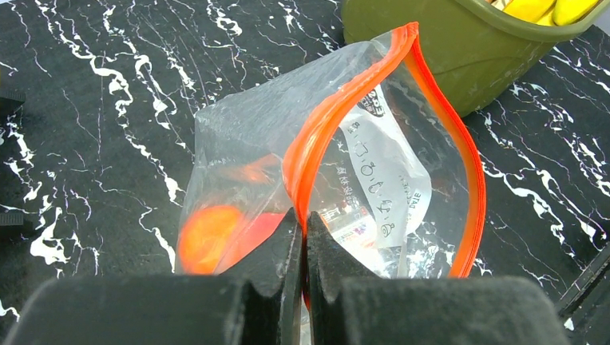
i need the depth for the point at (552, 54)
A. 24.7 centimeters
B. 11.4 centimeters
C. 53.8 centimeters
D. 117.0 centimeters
C.
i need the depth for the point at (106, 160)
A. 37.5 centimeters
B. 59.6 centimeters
A.
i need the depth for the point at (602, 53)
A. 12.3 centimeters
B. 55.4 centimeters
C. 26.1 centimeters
B.
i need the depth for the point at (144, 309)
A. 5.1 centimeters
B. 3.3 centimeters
B.
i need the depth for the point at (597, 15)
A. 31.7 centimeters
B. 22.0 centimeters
A.
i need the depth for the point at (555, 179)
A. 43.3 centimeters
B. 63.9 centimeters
A.
